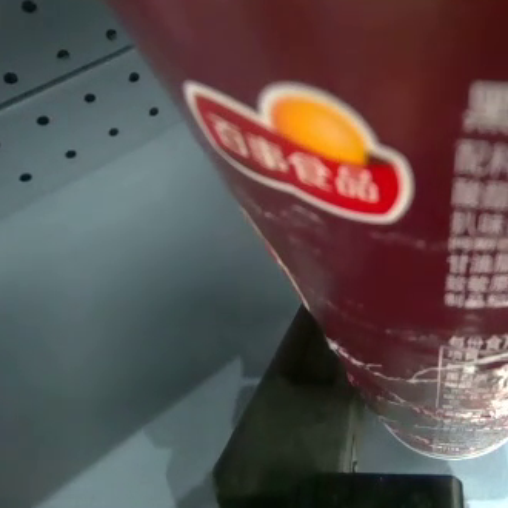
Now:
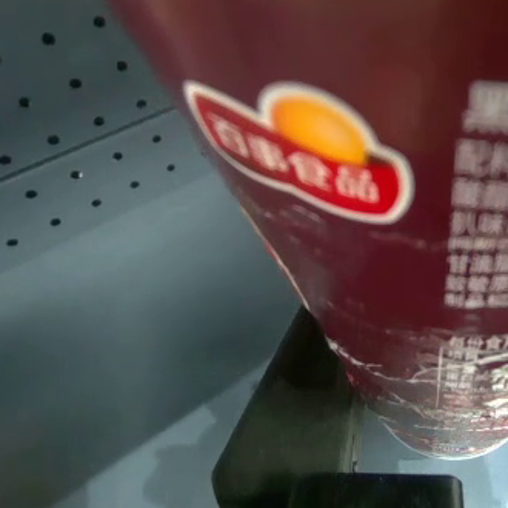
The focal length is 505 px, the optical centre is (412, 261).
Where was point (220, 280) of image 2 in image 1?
[214, 245]
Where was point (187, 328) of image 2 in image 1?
[176, 301]
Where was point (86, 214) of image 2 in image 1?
[60, 167]
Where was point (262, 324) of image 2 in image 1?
[261, 295]
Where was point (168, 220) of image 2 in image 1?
[154, 174]
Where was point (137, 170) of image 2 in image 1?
[114, 114]
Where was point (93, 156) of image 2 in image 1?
[60, 97]
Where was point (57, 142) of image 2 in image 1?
[16, 81]
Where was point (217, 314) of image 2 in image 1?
[211, 284]
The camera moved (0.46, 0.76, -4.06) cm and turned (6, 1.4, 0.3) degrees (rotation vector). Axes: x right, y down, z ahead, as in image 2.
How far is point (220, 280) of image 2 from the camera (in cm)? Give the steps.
Match in image 1: (214, 245)
Lens distortion: small
With the camera's turn undone = (214, 245) rotated by (-6, -1.4, -0.3) degrees = (199, 299)
Shift in x = 199 − 220 = -21 px
Pixels from centre = 199 − 412 = -213 px
Depth = (focal length × move right − pixels from centre × move ahead) / shift = (505 × 0.46 − (-213) × (-4.06)) / (-21) = (232.3 − 864.78) / (-21) = -632.48 / (-21) = 30.1 cm
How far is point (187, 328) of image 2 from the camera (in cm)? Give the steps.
Match in image 1: (176, 301)
Lens distortion: small
With the camera's turn undone = (176, 301) rotated by (-6, -1.4, -0.3) degrees = (158, 357)
Shift in x = 158 − 187 = -29 px
Pixels from centre = 158 − 412 = -254 px
Depth = (focal length × move right − pixels from centre × move ahead) / shift = (505 × 0.46 − (-254) × (-4.06)) / (-29) = (232.3 − 1031.24) / (-29) = -798.94 / (-29) = 27.5 cm
